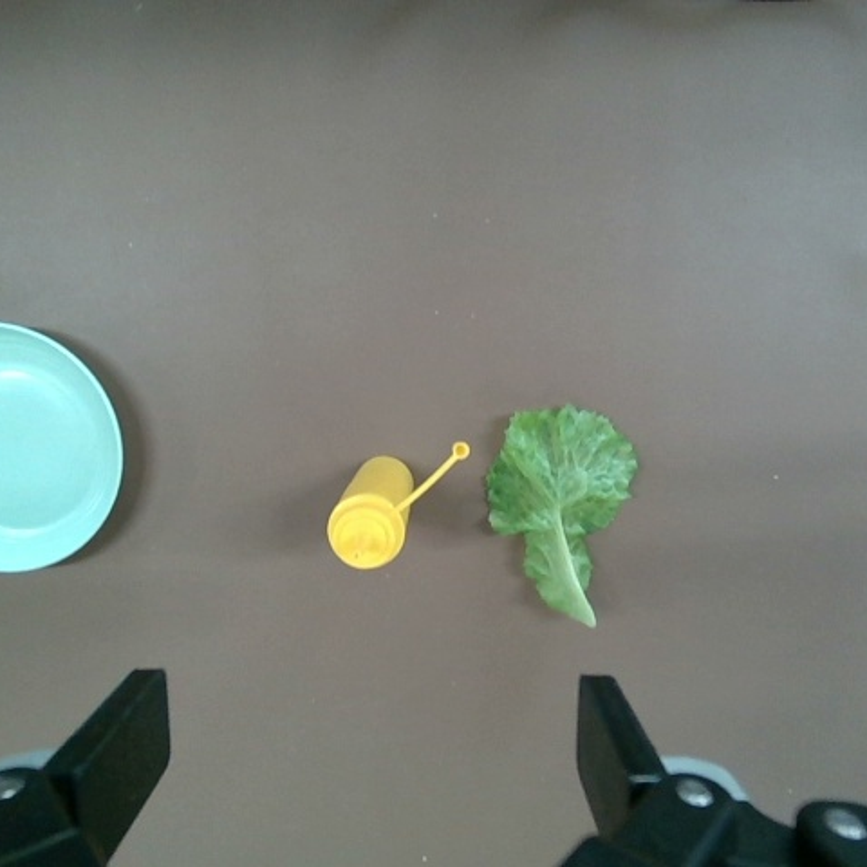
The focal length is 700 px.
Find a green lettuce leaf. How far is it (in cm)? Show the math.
Position in the image: (562, 470)
Edges: (532, 580), (578, 409)
Span in pixels = sqrt((578 - 532)^2 + (580 - 409)^2) = 177 px
Physical span: about 14.0 cm
Distance from the camera = focal length * physical span / span in pixels = 700 * 14.0 / 177 = 55.4 cm
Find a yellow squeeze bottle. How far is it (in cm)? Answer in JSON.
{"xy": [371, 515], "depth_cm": 41.8}
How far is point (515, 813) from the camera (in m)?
0.61
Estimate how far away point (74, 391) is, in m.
0.55
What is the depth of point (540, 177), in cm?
53.2
